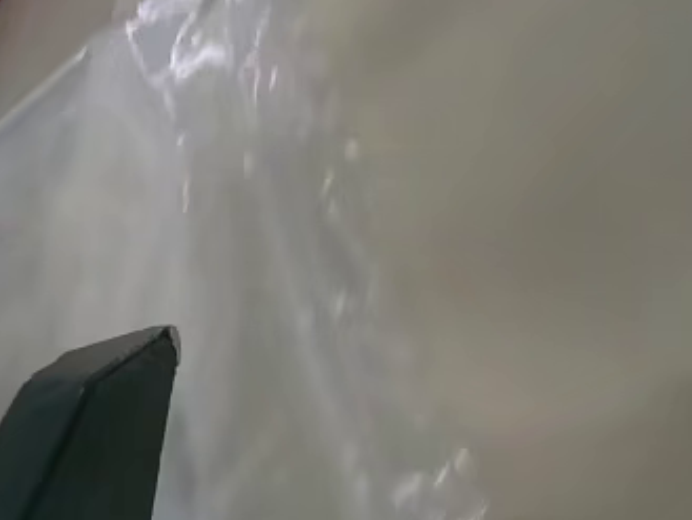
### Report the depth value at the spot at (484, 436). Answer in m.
Somewhere near 0.122 m.

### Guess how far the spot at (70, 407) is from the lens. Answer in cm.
Looks like 7.3 cm.

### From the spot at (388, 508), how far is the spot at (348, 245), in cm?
About 5.5 cm, straight-line.

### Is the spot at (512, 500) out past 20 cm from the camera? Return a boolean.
false

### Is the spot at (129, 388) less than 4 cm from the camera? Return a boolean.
false

